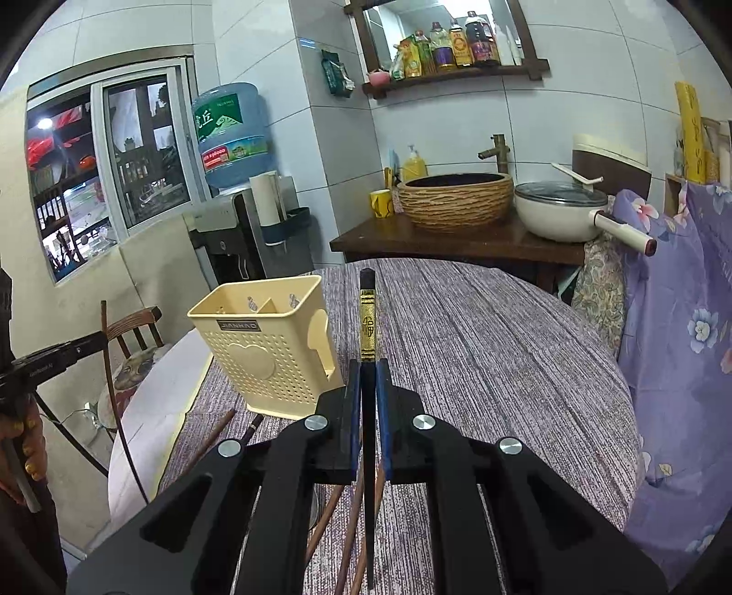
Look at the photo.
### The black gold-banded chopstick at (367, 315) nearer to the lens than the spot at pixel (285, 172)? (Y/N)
Y.

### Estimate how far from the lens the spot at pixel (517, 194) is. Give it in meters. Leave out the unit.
0.631

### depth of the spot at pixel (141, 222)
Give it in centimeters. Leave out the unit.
79.8

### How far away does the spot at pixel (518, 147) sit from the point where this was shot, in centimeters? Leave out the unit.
84.4

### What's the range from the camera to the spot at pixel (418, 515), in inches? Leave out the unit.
7.2

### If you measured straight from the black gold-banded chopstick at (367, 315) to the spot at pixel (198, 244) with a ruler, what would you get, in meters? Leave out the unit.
1.121

